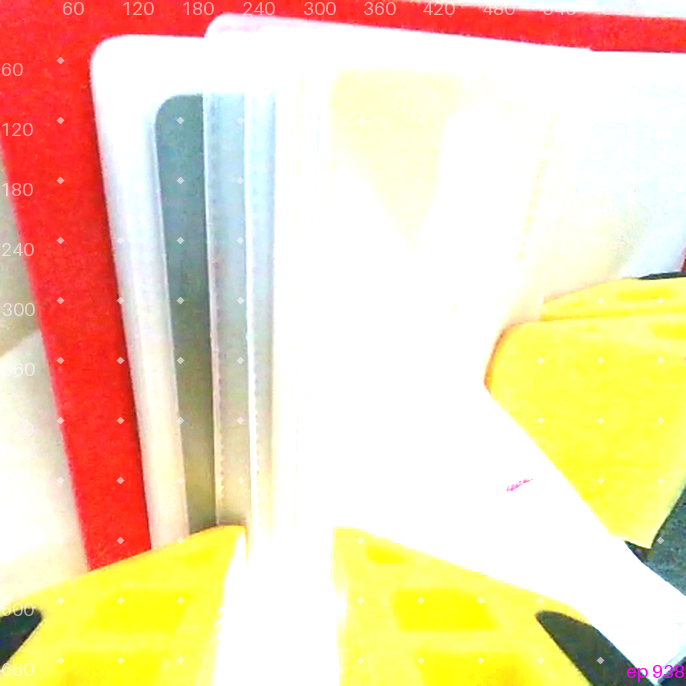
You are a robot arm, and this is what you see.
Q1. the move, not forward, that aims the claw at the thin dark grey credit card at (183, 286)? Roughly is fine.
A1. The move is 13 mm left and 48 mm up.

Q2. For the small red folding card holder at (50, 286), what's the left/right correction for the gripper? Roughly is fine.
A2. Around 28 mm left.

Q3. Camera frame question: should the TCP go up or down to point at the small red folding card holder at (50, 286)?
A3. Shift up.

